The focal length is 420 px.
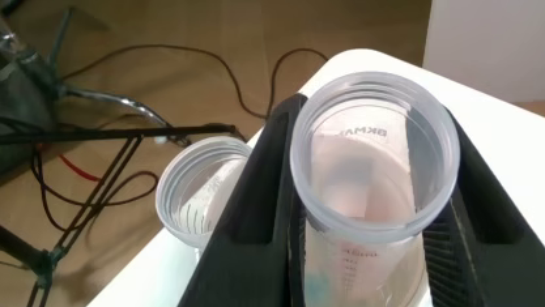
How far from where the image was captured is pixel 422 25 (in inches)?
54.76

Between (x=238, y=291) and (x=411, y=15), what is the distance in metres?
1.540

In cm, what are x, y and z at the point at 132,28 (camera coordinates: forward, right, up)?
(167.4, -53.7, 48.9)

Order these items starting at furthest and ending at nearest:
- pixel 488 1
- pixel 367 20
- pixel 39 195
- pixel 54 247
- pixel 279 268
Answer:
pixel 367 20, pixel 39 195, pixel 54 247, pixel 488 1, pixel 279 268

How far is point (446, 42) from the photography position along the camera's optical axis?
0.970 metres

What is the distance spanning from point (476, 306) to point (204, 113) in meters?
1.305

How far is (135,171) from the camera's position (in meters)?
1.222

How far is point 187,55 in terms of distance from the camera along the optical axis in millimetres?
1522

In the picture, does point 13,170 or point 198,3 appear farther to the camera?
point 198,3

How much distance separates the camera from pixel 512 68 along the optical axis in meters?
1.021

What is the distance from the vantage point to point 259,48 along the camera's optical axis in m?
1.473

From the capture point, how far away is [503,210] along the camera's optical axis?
0.080 metres

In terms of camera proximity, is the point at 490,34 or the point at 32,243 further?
the point at 32,243

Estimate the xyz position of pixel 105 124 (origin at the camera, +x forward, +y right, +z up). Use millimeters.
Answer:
(1351, -508, 91)

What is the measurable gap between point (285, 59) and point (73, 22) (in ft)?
3.067

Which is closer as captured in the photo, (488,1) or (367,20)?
(488,1)

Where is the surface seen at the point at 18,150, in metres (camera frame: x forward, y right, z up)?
(1.279, -0.716, 0.010)

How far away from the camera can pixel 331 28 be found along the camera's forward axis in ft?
4.830

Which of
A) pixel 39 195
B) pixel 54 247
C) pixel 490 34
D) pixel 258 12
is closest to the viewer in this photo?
pixel 490 34

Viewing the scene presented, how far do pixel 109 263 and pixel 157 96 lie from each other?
1.859 feet

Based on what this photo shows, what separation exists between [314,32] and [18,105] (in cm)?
92.2

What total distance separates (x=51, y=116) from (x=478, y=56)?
46.53 inches

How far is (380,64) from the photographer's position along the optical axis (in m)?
0.298
